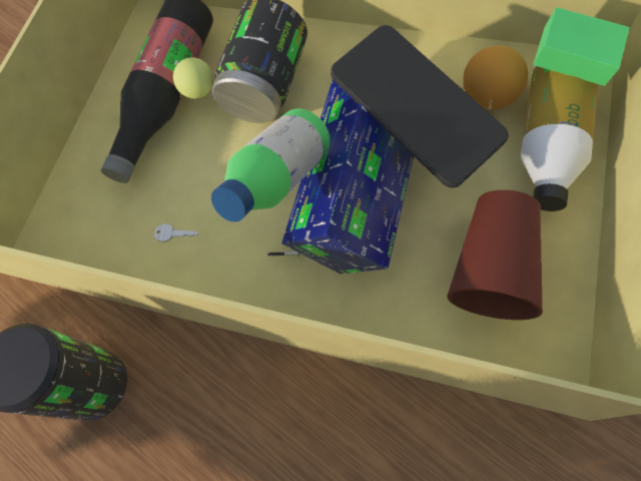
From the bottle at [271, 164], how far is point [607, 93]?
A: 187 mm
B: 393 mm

B

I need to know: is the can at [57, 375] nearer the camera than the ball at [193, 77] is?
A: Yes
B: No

A

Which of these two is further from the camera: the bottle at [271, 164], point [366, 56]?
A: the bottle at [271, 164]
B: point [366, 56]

B

